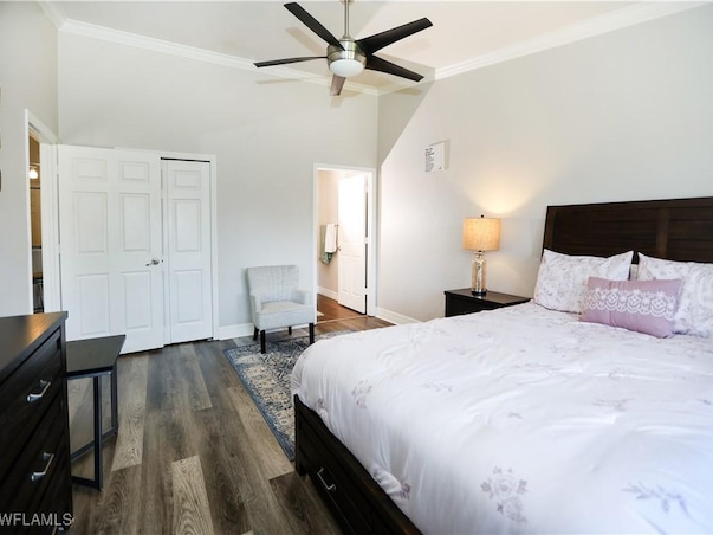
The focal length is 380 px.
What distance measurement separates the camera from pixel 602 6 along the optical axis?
2759mm

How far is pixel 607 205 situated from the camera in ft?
9.36

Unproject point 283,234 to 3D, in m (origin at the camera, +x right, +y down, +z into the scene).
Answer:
(-0.92, -0.41, 4.74)

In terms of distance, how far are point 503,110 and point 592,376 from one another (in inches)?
116

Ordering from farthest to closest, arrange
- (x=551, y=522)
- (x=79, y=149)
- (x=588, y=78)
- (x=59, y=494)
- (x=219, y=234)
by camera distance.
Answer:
(x=219, y=234), (x=79, y=149), (x=588, y=78), (x=59, y=494), (x=551, y=522)

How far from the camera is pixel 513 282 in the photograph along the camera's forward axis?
362cm

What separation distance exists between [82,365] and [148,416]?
82 cm

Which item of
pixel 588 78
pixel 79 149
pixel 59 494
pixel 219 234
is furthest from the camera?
pixel 219 234

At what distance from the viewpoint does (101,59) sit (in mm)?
3672

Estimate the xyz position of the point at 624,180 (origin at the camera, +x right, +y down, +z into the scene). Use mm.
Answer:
(2026, -655, 2796)

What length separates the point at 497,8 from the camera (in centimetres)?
294

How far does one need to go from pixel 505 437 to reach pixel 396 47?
12.3ft

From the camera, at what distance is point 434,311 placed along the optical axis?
4.53 m

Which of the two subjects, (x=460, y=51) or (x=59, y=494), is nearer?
(x=59, y=494)

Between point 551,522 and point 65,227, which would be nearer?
point 551,522

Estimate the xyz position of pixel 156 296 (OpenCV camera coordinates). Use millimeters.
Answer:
(-2096, 305, 3981)

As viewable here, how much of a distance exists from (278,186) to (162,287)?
1745 millimetres

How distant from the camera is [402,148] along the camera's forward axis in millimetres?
4889

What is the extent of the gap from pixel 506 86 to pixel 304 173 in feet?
8.17

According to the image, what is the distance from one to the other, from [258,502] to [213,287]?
2.91 meters

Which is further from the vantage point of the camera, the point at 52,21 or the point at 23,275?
the point at 52,21

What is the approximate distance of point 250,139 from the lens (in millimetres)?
4425

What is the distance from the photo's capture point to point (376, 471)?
130 centimetres
